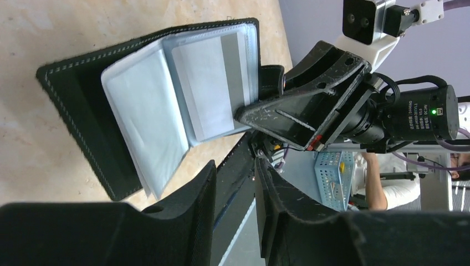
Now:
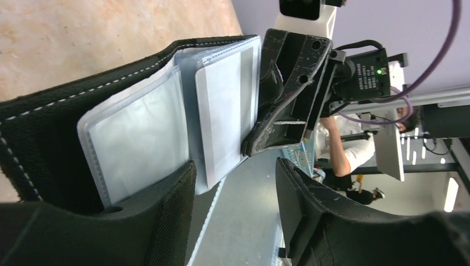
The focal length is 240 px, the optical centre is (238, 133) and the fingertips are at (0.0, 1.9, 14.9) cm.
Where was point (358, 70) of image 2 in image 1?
[409, 107]
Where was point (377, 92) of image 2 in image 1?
[432, 134]
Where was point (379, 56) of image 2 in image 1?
[436, 95]
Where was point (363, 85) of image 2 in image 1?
[414, 125]
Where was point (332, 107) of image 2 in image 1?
[387, 145]
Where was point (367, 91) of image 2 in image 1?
[418, 132]
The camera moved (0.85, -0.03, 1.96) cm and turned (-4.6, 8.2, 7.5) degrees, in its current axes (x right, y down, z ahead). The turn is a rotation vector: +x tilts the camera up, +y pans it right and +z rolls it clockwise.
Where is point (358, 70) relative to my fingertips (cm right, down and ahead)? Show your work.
Same point in image 1: (409, 107)
Lens distortion: small
Without the rotation = (409, 107) rotated by (4.6, -8.2, -7.5) degrees = (358, 72)
Parallax in y = 72 - 70 = 2 px, too small to triangulate
Depth by eye ≈ 27.2 cm
Right of the camera = (x - centre x) · depth / focal length = (358 - 238) · 27.2 / 240 = 13.6 cm
Down from the camera = (y - centre y) · depth / focal length = (70 - 133) · 27.2 / 240 = -7.1 cm
From the fingertips = (right, down, depth) - fingertips = (13.6, -7.1, 27.2) - (0.0, 1.9, 14.9) = (13.6, -9.0, 12.3) cm
If I closed now, would that point be between the fingertips? no
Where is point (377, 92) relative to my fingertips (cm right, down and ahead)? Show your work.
Same point in image 1: (432, 134)
Lens distortion: small
Without the rotation = (432, 134) rotated by (4.6, -8.2, -7.5) degrees = (379, 95)
Parallax in y = 95 - 92 = 3 px, too small to triangulate
Depth by eye ≈ 26.9 cm
Right of the camera = (x - centre x) · depth / focal length = (377 - 238) · 26.9 / 240 = 15.6 cm
Down from the camera = (y - centre y) · depth / focal length = (92 - 133) · 26.9 / 240 = -4.6 cm
From the fingertips = (right, down, depth) - fingertips = (15.6, -4.6, 26.9) - (0.0, 1.9, 14.9) = (15.6, -6.5, 12.0) cm
If I closed now, would that point be between the fingertips? no
